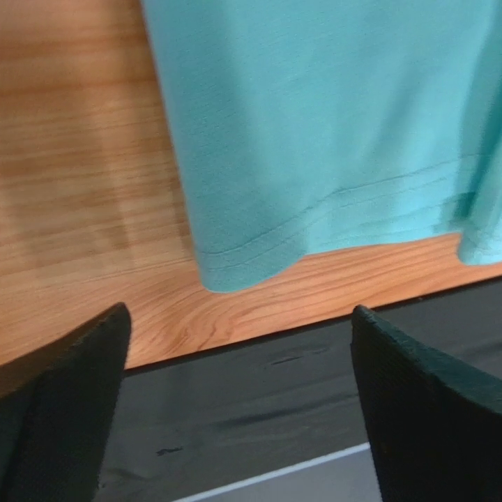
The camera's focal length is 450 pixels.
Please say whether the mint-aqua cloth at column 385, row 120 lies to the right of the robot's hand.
Yes.
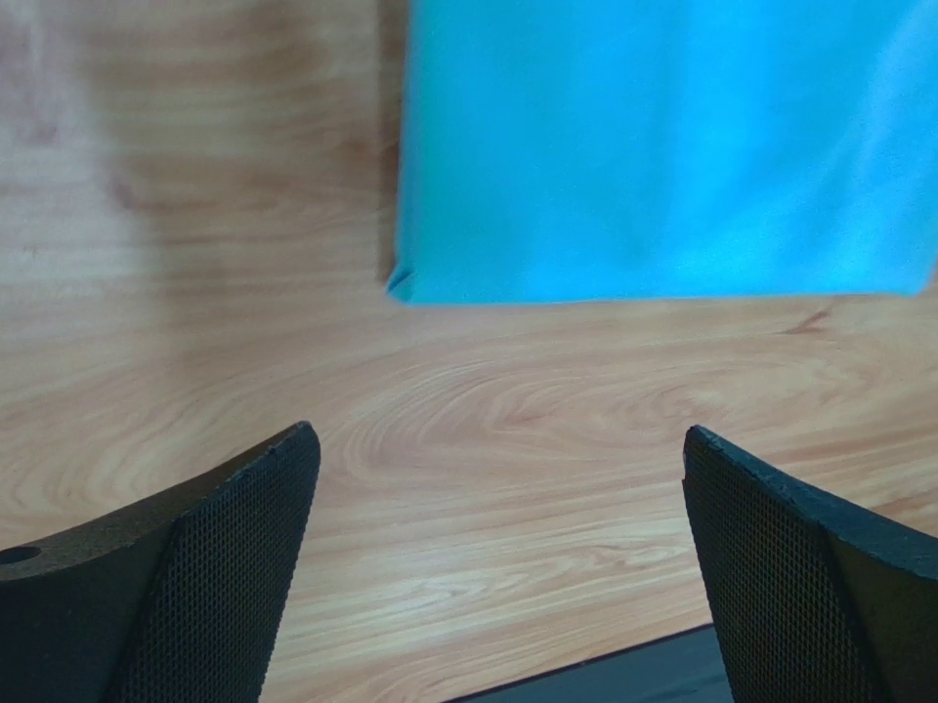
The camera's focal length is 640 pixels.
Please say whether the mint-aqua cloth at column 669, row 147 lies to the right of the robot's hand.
Yes.
